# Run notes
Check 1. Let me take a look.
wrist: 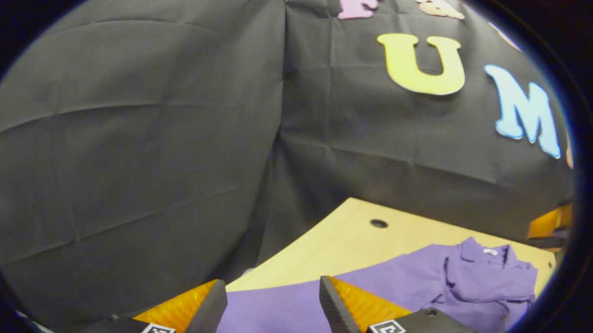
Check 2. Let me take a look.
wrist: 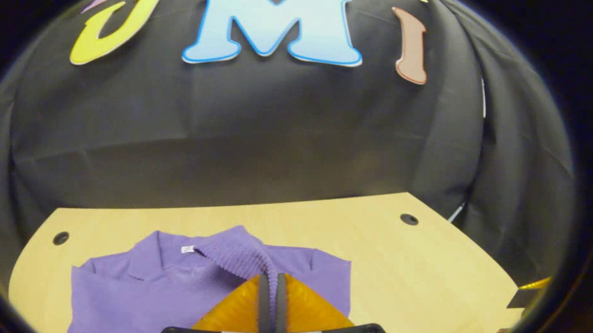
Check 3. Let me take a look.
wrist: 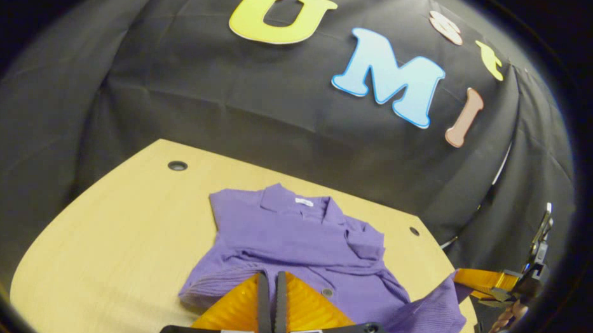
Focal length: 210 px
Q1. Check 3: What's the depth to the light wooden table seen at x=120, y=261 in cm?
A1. 20.3 centimeters.

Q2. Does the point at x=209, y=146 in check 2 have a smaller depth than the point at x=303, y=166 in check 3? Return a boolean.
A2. True

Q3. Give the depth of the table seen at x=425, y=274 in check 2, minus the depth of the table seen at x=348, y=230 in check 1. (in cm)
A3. -22.0 centimeters.

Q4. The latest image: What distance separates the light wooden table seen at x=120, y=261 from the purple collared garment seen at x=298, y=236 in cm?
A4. 36.9 centimeters.

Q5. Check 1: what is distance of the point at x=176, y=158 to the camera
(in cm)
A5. 65.5 centimeters.

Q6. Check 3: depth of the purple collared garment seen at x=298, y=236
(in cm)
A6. 42.5 centimeters.

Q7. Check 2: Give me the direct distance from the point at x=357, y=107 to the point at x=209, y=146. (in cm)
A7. 38.0 centimeters.

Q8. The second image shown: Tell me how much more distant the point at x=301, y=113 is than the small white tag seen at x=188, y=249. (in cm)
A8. 16.7 centimeters.

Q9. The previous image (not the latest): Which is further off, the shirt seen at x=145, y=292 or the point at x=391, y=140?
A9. The point at x=391, y=140.

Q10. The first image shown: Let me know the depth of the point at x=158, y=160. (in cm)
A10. 59.6 centimeters.

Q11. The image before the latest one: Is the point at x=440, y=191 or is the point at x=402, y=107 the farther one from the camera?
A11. The point at x=440, y=191.

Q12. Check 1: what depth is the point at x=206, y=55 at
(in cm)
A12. 68.1 centimeters.

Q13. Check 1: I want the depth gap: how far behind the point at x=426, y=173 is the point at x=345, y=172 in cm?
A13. 21.7 centimeters.

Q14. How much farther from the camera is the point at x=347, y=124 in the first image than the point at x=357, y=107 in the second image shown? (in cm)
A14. 35.1 centimeters.

